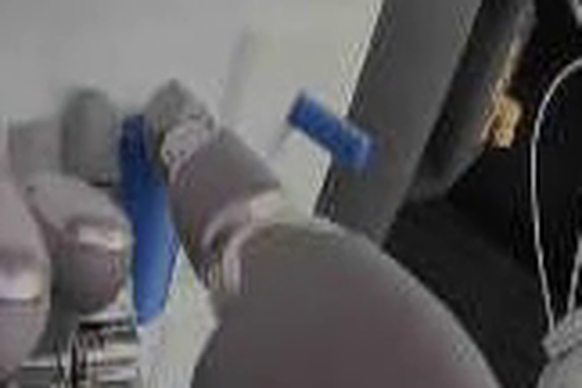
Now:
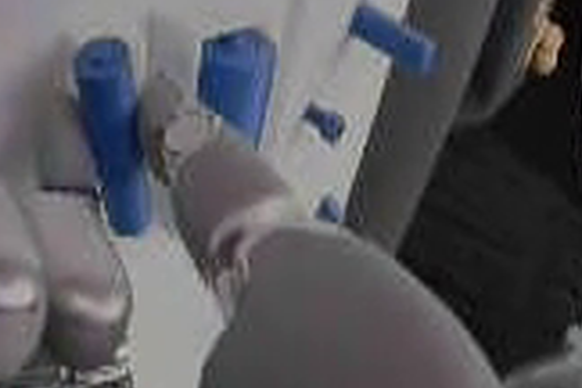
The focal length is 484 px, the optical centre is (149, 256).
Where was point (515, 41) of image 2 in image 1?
[471, 117]
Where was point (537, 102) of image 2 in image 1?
[488, 179]
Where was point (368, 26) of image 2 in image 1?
[309, 120]
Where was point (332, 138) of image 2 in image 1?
hidden
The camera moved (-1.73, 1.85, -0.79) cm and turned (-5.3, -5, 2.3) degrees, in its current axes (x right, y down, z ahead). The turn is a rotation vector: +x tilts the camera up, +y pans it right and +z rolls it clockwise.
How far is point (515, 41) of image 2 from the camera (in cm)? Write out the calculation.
Match in image 1: (471, 117)
Lens distortion: too large to triangulate
Depth by eye ≈ 110.5 cm
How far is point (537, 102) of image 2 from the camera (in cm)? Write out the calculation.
Match in image 1: (488, 179)
Lens distortion: too large to triangulate
Depth by eye ≈ 211.5 cm
